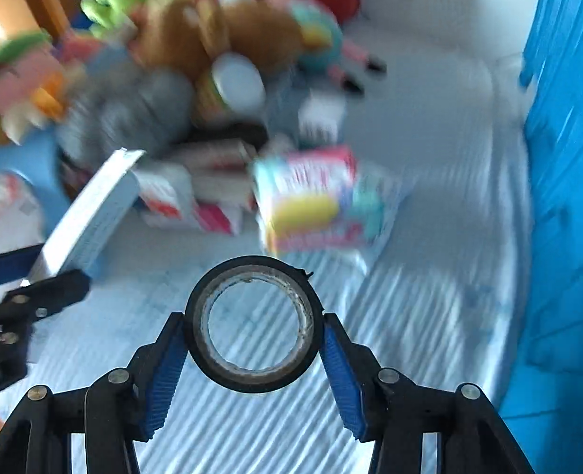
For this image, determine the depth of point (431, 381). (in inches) 7.9 in
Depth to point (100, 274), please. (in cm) 24.7 cm
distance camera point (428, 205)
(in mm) 280 mm
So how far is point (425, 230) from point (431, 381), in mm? 140 mm
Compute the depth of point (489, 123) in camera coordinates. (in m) 0.348 m
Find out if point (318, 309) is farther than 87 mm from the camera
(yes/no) yes
